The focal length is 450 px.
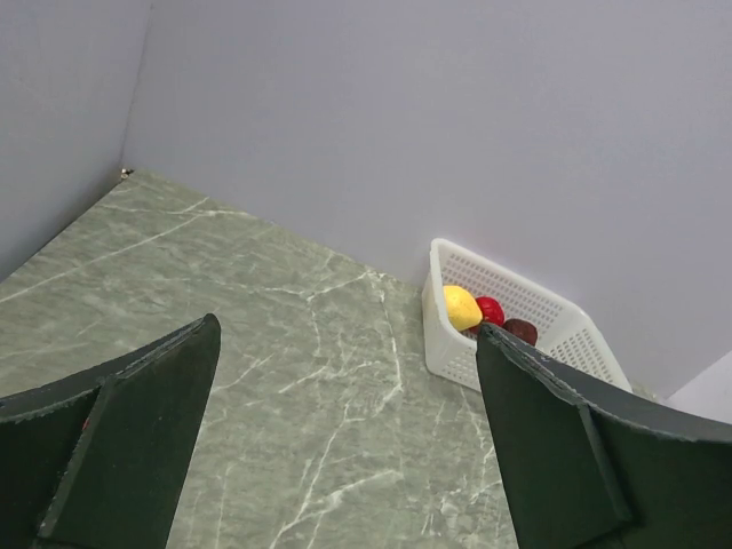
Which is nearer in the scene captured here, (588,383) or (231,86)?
(588,383)

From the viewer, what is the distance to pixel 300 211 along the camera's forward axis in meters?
0.762

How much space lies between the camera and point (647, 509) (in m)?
0.061

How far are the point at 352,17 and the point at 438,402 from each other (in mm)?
539

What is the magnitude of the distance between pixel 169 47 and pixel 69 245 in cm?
31.2

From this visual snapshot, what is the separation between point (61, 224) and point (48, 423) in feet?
2.045

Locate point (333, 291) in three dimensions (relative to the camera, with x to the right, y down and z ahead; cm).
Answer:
(-4.9, 2.1, 70.5)

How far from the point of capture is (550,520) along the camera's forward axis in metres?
0.088

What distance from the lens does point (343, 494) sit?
0.454 m

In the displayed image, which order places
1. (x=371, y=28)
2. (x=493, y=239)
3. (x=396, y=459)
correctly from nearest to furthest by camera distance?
(x=396, y=459), (x=371, y=28), (x=493, y=239)

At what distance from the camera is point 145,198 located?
665mm

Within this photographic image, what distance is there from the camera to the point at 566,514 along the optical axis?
0.081 m

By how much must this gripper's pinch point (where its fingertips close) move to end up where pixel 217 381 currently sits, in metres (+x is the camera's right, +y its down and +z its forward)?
(-0.154, 0.096, 0.338)

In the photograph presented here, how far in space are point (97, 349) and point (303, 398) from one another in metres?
0.223

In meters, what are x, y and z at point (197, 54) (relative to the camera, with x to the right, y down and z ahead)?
(-0.238, -0.317, 0.631)

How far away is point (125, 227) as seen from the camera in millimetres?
600

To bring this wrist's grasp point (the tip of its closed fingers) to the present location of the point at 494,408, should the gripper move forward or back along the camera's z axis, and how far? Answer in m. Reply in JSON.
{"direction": "back", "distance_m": 0.023}

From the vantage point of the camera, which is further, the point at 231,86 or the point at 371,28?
the point at 231,86

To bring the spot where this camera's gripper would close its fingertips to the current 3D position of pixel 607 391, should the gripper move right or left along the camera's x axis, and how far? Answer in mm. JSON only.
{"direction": "right", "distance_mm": 58}

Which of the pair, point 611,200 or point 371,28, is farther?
point 611,200

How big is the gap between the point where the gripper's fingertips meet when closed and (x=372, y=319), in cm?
55.0

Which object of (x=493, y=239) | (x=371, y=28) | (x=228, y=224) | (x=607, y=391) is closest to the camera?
(x=607, y=391)

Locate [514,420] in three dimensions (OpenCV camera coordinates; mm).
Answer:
(37, 35, 110)

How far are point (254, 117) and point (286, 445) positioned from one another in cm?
47.7

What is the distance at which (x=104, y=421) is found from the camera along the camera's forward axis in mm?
85

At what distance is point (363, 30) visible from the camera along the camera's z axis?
0.608 meters

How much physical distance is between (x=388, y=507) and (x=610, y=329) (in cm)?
64.1
